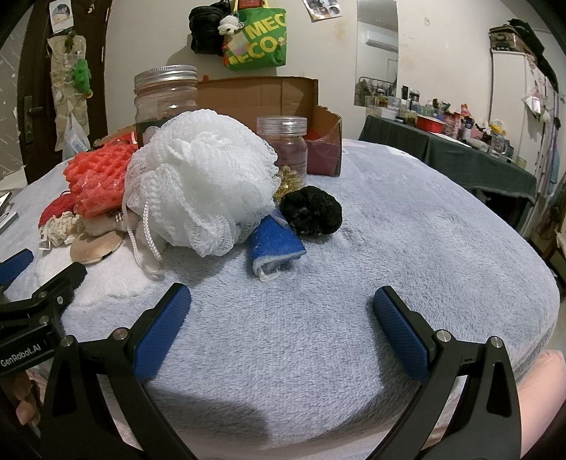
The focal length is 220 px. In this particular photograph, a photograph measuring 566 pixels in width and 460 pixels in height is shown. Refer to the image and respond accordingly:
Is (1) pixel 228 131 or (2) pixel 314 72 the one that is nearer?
(1) pixel 228 131

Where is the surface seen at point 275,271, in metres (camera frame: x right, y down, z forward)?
(-0.004, 0.023, 0.124)

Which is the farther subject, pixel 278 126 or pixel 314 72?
pixel 314 72

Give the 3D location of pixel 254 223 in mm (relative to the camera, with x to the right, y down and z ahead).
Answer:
(-16, -4, 127)

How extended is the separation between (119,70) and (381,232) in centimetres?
180.6

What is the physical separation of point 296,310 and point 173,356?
6.2 centimetres

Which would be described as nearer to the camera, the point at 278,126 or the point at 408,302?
the point at 408,302

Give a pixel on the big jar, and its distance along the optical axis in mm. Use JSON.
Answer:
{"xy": [164, 99], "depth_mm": 127}

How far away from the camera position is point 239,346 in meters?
0.09

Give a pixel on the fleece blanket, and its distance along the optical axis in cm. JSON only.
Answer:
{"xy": [409, 225], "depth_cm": 16.9}

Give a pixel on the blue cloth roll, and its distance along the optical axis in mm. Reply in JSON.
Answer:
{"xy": [275, 245], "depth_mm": 120}

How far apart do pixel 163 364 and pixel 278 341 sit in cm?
5.3

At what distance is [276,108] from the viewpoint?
0.43 metres

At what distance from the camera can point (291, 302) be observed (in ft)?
0.35

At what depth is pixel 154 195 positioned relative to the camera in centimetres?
9.5

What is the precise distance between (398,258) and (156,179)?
0.502 ft

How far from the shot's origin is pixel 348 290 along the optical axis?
0.11 meters

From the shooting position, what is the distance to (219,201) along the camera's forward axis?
98 millimetres

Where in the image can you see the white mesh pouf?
[200,182]

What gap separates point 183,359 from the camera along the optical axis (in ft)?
0.25

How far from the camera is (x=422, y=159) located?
2.291 ft
